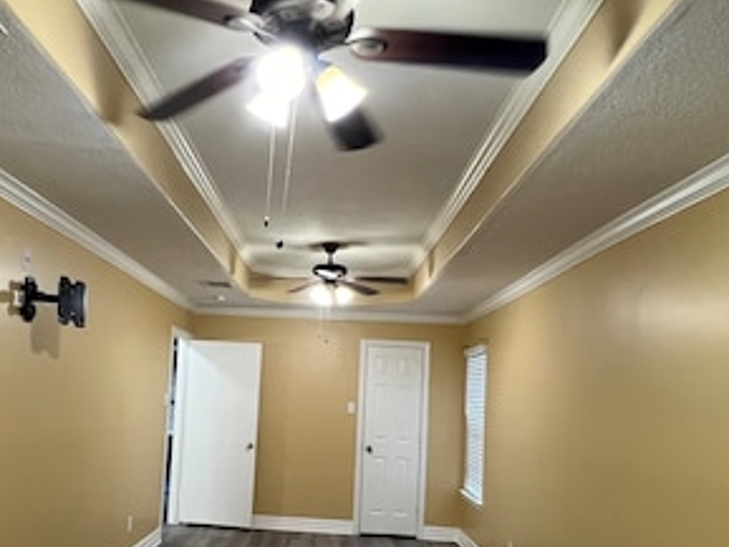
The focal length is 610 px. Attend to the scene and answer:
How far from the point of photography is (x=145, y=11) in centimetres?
206

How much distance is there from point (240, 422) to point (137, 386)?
1657 mm

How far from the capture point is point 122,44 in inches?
87.4

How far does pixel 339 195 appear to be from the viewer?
12.6 feet

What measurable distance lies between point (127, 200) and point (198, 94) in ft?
4.38

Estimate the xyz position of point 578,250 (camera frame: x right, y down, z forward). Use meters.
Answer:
(1.19, -0.09, 3.80)

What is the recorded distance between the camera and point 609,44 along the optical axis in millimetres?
1974

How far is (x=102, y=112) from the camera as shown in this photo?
217 centimetres

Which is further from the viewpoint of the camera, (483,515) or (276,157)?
(483,515)

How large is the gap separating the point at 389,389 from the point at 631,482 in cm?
370

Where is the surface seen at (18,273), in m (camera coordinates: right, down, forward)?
(-1.71, 0.01, 2.83)

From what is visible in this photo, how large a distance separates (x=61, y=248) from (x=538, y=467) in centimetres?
337

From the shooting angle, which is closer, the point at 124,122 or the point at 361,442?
the point at 124,122

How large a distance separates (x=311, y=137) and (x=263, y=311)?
12.5 feet

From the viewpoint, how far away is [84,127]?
2201mm

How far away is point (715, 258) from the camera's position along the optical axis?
2546 mm

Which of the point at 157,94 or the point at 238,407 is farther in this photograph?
the point at 238,407

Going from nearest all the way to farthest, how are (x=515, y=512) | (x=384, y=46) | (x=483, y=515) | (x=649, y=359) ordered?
(x=384, y=46) < (x=649, y=359) < (x=515, y=512) < (x=483, y=515)

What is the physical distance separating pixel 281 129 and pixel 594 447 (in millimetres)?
2334

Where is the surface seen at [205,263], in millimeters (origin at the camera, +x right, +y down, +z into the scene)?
(-1176, -45, 4346)

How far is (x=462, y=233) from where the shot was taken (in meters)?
3.87

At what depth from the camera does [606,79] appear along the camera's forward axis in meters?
1.92

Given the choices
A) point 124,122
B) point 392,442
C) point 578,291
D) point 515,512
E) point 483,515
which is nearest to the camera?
point 124,122
